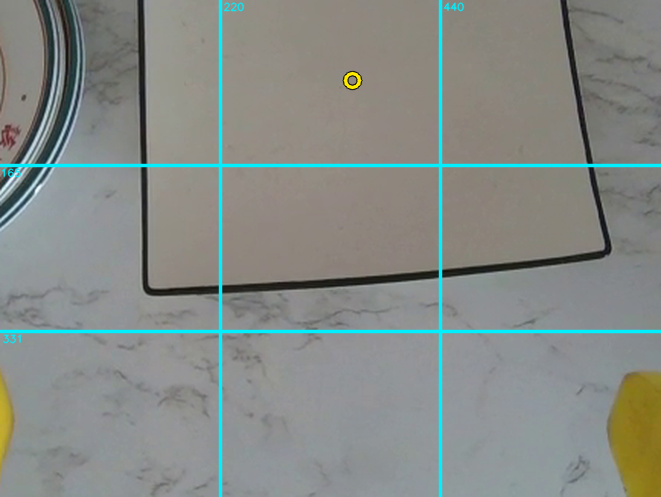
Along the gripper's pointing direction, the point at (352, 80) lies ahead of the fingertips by 24 centimetres.
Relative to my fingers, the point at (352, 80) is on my right.
